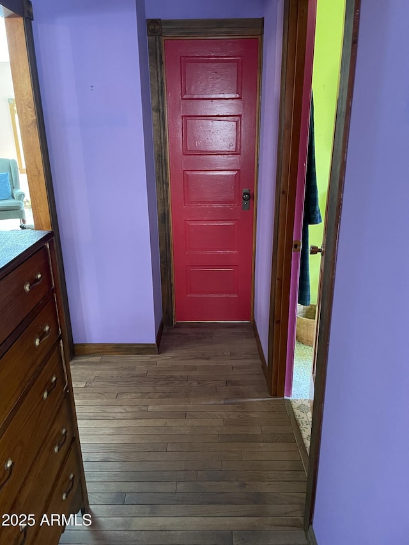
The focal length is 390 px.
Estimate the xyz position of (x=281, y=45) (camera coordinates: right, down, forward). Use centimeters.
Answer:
(39, -115, 199)

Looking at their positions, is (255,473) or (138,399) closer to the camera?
(255,473)

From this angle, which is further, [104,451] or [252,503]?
[104,451]

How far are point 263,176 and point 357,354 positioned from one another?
1.87 metres

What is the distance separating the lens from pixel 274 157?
2236 millimetres

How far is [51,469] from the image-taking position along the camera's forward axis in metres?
1.30

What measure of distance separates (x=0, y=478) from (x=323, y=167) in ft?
9.15

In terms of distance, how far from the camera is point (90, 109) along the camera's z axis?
2.43m

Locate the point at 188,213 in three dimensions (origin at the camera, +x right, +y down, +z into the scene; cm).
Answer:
(-12, -45, 304)

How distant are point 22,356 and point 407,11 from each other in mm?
1208

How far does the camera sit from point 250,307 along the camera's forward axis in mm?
3264

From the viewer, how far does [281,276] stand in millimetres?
2166

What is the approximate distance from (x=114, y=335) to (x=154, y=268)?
569 millimetres

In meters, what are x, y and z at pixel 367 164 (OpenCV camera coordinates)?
(0.40, -0.27, 0.98)

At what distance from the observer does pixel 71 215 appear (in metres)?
2.61

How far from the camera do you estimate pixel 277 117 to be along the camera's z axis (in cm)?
215

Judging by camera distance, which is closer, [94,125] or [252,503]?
[252,503]

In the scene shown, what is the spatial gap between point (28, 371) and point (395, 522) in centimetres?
98

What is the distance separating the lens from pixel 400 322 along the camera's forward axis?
807 millimetres

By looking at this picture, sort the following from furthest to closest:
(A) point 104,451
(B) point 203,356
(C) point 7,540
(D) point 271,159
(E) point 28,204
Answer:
(E) point 28,204
(B) point 203,356
(D) point 271,159
(A) point 104,451
(C) point 7,540

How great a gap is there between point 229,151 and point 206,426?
1.90 metres

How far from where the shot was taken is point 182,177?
296 centimetres

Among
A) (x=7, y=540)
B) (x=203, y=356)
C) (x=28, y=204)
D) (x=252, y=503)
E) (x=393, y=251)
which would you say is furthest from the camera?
(x=28, y=204)
